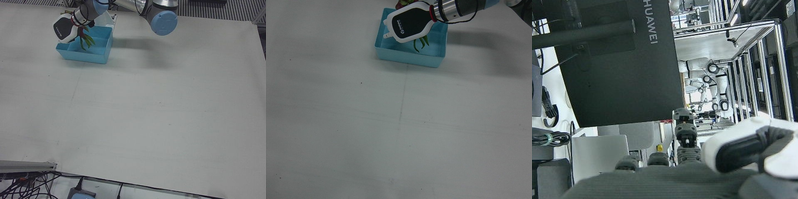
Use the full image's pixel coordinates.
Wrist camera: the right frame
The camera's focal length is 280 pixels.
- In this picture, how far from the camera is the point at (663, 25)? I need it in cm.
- Around 68.2 cm.
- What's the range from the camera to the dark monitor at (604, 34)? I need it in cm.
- Estimated at 64.4 cm.
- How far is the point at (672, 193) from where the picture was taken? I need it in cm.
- Around 9.2 cm.
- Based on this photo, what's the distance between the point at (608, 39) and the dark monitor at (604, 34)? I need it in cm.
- The distance is about 7.3 cm.
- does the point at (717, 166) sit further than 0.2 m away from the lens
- No.
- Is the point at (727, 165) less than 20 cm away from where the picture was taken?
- Yes.
